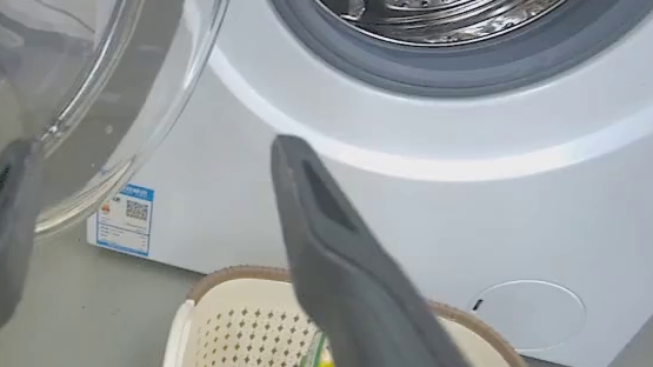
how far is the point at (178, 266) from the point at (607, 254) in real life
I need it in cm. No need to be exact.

Close to 44 centimetres.

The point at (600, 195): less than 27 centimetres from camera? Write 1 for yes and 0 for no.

0

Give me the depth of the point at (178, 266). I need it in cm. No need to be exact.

Looks like 69 centimetres.

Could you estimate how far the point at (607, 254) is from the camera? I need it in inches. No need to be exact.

About 25 inches from the camera.

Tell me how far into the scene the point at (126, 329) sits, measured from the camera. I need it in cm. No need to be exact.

I'd estimate 64 centimetres.

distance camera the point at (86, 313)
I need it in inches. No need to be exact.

Estimated at 25 inches.

